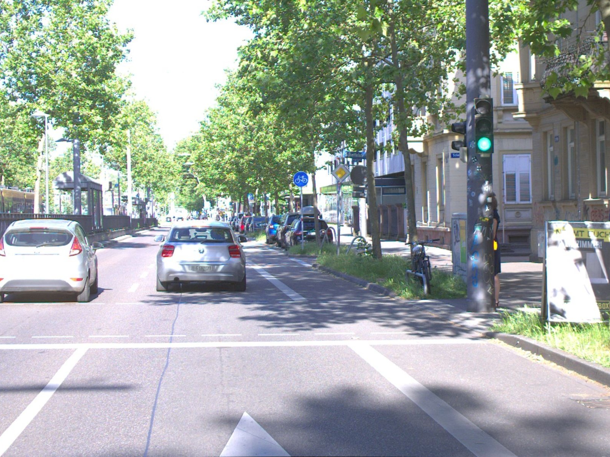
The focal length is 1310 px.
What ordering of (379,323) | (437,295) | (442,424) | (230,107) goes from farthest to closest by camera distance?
(230,107) → (437,295) → (379,323) → (442,424)

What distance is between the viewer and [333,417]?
9921mm

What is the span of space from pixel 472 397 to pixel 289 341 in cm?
530

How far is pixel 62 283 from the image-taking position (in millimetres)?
21467

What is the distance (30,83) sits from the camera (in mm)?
47545

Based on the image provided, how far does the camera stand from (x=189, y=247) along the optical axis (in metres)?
25.0

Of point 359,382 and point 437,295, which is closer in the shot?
point 359,382

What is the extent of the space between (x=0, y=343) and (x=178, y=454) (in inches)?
314

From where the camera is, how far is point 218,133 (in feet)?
246

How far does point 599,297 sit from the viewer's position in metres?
15.2

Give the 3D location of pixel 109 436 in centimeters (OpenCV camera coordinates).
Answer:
(-136, 144, 913)

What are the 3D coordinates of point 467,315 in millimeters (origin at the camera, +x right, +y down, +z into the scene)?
(2442, 1298, 19576)

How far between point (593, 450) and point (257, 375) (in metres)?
4.75

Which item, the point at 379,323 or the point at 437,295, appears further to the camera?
the point at 437,295

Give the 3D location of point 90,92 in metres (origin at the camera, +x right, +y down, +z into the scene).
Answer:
(-7.79, -4.91, 47.53)

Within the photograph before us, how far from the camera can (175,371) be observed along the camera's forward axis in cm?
1276

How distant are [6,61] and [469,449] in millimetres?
44373

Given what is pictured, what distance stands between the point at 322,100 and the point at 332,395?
17263mm

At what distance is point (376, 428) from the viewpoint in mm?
9300

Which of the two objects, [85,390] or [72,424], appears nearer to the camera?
[72,424]

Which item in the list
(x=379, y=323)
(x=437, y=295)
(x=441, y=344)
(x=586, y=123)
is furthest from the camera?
(x=586, y=123)

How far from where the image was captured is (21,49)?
4766 cm

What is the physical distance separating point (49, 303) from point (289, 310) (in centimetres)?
473
